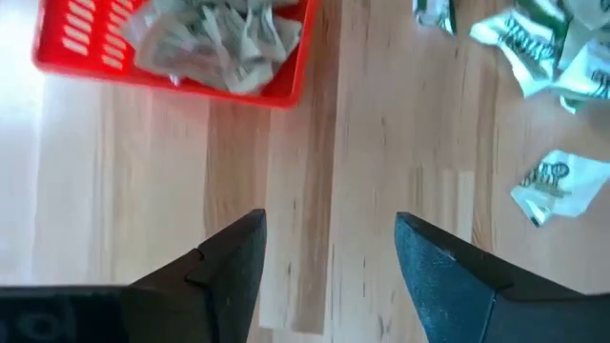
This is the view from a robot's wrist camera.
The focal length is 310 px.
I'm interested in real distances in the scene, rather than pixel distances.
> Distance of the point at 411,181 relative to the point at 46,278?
about 0.274 metres
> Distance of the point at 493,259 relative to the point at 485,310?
about 0.014 metres
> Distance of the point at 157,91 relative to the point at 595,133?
about 0.282 metres
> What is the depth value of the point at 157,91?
about 0.220 metres
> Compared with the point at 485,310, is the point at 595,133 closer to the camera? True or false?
false
